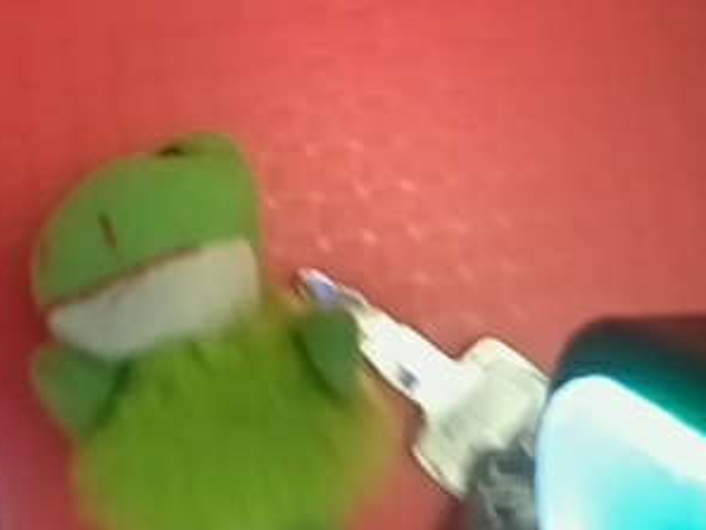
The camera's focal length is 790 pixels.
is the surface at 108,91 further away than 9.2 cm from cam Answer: yes
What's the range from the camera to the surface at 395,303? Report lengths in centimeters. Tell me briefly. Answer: 14.2 cm.
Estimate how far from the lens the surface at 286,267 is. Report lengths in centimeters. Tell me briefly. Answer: Roughly 13.8 cm from the viewpoint.
